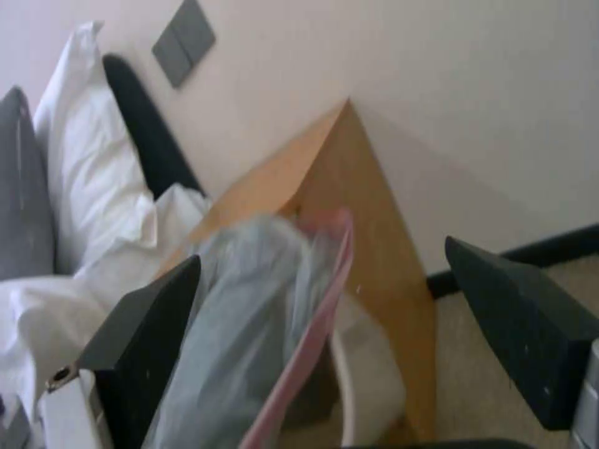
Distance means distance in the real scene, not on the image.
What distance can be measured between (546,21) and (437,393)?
527mm

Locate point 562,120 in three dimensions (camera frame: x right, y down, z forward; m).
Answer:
(0.460, -0.139, 0.527)

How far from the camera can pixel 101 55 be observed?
0.790 metres

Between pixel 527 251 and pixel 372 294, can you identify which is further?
pixel 527 251

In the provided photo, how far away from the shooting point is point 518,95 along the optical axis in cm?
53.3

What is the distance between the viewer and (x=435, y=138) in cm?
61.3

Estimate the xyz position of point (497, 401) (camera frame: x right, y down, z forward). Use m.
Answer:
(0.347, 0.233, 0.529)

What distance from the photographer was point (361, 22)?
0.572m

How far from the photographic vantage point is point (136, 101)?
0.791m

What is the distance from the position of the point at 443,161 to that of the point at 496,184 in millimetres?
108

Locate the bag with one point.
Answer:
[249, 330]

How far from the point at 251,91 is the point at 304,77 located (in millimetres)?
135

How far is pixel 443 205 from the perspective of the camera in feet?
2.179

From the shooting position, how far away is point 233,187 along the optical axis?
2.657 ft

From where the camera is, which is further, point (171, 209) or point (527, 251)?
point (171, 209)

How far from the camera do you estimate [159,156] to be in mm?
822

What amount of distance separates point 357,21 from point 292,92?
17.8 cm

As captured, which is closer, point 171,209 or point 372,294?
point 372,294
